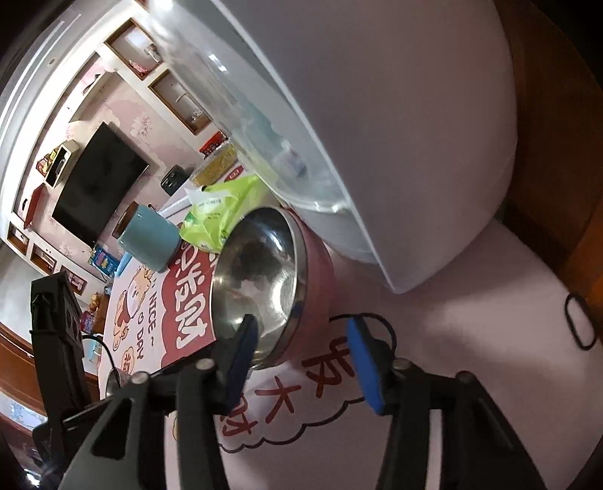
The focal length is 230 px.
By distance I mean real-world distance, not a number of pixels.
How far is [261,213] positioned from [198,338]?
0.650 ft

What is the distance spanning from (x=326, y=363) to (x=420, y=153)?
0.164m

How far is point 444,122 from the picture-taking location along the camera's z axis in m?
0.062

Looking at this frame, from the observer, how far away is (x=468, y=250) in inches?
6.13

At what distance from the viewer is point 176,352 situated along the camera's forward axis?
0.276 m

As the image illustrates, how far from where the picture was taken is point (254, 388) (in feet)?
0.633

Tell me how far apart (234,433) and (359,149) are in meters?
0.248

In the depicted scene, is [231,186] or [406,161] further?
[231,186]

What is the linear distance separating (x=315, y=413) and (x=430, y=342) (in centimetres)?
10.5

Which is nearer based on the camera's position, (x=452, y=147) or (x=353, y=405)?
(x=452, y=147)

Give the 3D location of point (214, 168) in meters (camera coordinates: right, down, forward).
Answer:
(-0.209, -0.216, 0.488)

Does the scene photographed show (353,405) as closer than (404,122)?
No

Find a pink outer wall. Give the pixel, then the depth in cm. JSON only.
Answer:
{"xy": [316, 286], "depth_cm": 13.0}

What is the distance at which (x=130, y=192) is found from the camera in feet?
5.137

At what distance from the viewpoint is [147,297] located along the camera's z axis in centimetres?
41.3

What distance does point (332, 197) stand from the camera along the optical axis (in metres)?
0.087

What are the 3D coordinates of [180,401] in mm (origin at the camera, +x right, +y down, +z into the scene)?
(-39, 45, 55)

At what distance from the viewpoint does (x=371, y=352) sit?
0.086 metres
